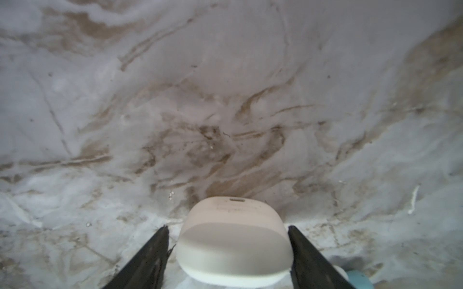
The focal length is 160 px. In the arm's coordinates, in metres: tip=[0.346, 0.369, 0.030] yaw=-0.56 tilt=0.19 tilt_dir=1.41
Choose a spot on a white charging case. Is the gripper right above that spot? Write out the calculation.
White charging case: pixel (256, 262)
Spot straight below the gripper: (229, 235)
Error right in the picture ≈ 0.014 m
Error up in the picture ≈ 0.008 m, ignoring height (the point only appears below the landing spot because of the viewpoint)
Picture right, in the arm's axes = (cos(yaw), sin(yaw)) = (cos(-0.56), sin(-0.56)) = (0.847, -0.531)
Picture up, in the arm's axes = (-sin(yaw), cos(yaw)) = (0.531, 0.847)
Move = error right * picture right + error up * picture up = 0.014 * (0.847, -0.531) + 0.008 * (0.531, 0.847) = (0.016, -0.001) m
Target = tip + move = (0.346, 0.369) + (0.016, -0.001) = (0.362, 0.368) m
Length of the move = sqrt(0.016^2 + (-0.001)^2) = 0.016 m
Lined up (within 0.02 m)? 0.016 < 0.02, so yes
